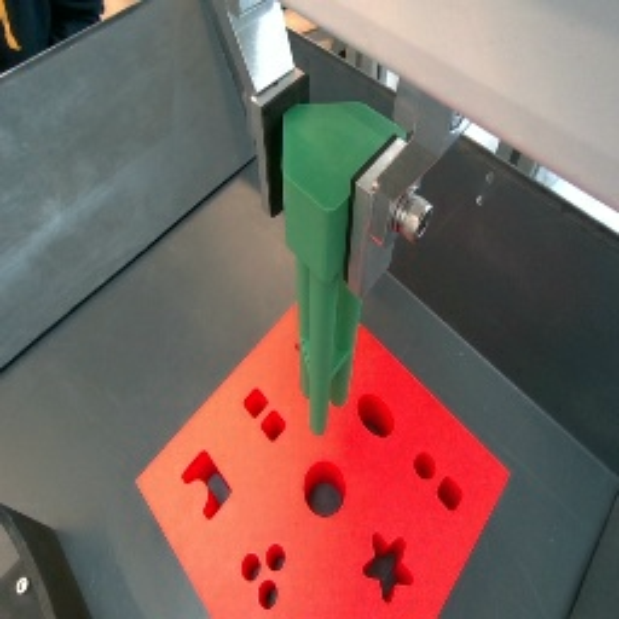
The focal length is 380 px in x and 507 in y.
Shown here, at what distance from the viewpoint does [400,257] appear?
0.46m

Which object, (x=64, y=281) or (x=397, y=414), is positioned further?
(x=64, y=281)

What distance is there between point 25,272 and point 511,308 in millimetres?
534

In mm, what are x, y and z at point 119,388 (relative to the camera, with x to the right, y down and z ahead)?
(-205, 66, 421)

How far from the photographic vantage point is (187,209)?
1.751 feet

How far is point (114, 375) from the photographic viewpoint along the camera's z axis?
0.43m

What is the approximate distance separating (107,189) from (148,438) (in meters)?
0.24

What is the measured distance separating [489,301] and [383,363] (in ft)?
0.42

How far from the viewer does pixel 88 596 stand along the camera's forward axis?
0.33 meters

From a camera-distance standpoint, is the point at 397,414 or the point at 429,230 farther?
the point at 429,230

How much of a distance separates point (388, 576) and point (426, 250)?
25.7 cm

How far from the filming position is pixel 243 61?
120mm

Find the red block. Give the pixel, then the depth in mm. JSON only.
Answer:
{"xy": [327, 472], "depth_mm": 344}

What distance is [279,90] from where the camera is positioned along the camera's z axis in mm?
129

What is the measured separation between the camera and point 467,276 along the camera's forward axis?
15.82 inches

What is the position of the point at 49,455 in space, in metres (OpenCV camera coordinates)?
(-0.265, 0.115, 0.390)

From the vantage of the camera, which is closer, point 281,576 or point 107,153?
point 281,576

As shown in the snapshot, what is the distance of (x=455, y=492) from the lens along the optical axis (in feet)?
1.05
